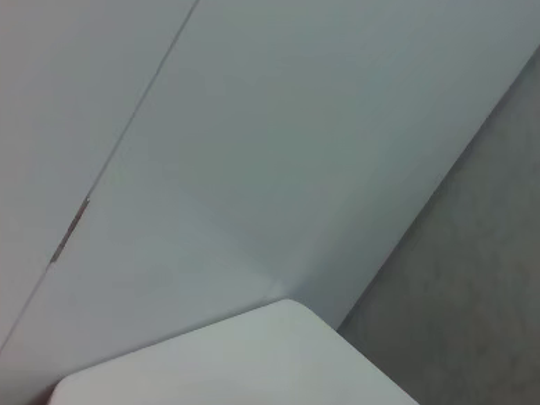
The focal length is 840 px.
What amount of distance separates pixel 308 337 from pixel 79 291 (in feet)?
1.19

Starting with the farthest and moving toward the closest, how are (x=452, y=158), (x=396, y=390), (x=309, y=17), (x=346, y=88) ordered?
(x=452, y=158) → (x=396, y=390) → (x=346, y=88) → (x=309, y=17)

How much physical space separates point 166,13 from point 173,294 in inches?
11.38

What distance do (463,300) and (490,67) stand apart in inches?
14.05

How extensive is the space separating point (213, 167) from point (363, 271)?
23.01 inches

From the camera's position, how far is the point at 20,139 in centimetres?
39.0

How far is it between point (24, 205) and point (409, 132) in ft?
1.72

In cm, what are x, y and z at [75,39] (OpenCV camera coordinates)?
(-8.7, -7.3, 37.5)

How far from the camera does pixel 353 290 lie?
114.3cm

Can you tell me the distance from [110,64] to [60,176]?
6.8 centimetres

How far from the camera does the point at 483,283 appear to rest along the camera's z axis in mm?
1154

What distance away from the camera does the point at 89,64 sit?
0.39m

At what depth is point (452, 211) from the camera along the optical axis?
1.16 meters

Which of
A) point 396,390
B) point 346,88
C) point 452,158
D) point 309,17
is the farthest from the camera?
point 452,158

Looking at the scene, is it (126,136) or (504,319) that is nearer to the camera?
(126,136)

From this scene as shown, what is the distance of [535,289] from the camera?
1121mm

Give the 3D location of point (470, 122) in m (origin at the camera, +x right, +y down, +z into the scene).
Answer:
(0.249, -0.099, 1.052)

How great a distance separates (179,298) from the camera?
26.20 inches

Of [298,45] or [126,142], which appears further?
[298,45]

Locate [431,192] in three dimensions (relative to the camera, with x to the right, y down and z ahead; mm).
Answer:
(216, -14, 1137)

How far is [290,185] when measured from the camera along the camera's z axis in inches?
27.59

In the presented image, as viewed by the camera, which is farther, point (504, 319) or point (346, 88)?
point (504, 319)

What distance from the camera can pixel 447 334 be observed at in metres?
1.19
